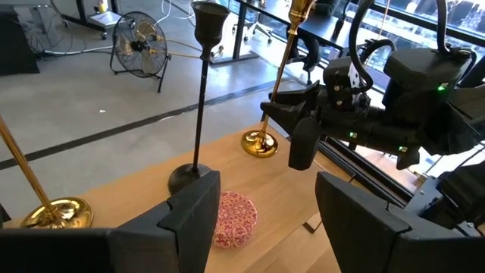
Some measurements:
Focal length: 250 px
What offset, measured in the gripper's frame, separates the fingertips from the pink speckled round puck?
1.8 cm left, 12.0 cm down, 13.7 cm forward
How deep is the gold stem at (7, 136) relative to the fingertips, in the gripper's pointing direction?
8.0 cm
Determine if the gold stem at (7, 136) is positioned left of the end effector. Answer yes or no.
yes
